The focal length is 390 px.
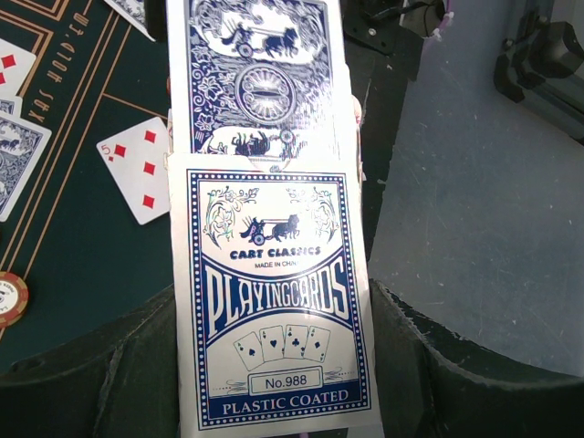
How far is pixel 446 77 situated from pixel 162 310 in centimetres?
51.6

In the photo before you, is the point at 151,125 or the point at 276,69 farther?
the point at 151,125

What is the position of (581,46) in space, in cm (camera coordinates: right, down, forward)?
(34.2, -20.3, 44.9)

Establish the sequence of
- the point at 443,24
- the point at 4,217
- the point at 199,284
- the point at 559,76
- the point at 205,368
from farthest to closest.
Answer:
the point at 443,24 → the point at 559,76 → the point at 4,217 → the point at 199,284 → the point at 205,368

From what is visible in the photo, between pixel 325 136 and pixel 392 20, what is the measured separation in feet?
1.40

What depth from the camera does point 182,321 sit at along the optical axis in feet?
0.37

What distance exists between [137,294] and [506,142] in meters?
0.50

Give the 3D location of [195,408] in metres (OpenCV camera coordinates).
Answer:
(-0.010, 0.020, 0.042)

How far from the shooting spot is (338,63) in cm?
14.3

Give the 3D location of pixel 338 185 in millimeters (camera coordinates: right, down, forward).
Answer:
(16, -11, 135)

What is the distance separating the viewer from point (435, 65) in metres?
0.51

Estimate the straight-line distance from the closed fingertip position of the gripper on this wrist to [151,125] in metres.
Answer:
0.29

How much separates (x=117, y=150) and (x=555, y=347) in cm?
58.4

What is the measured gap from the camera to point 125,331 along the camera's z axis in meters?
0.09

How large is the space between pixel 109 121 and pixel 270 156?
29.9cm

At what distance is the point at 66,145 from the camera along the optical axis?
35.4cm

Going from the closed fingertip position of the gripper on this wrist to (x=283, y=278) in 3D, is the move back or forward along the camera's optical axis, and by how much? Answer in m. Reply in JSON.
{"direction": "back", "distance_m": 0.025}

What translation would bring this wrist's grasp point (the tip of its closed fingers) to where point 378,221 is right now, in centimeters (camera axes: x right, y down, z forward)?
(10.2, -2.3, 29.7)

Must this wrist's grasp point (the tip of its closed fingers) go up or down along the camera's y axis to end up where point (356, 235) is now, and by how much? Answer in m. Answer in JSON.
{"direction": "up", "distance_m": 0.020}

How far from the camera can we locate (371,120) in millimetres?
461

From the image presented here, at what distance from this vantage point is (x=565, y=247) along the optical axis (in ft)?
1.78

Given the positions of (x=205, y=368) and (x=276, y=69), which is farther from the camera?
(x=276, y=69)

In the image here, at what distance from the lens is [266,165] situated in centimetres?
12.8

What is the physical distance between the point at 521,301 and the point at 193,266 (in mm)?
515

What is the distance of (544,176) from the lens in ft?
1.79

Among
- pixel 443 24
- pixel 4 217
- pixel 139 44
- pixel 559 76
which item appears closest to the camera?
pixel 4 217

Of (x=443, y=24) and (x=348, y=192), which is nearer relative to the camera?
(x=348, y=192)
